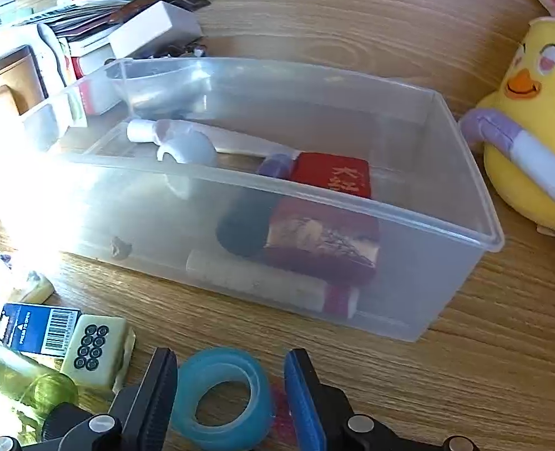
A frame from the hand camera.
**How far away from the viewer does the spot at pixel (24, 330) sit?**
12.7 cm.

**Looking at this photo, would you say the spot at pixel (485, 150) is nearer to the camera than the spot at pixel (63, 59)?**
Yes.

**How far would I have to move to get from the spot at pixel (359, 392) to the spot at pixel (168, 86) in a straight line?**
25.8 cm.

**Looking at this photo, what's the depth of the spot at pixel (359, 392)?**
13.3 cm.

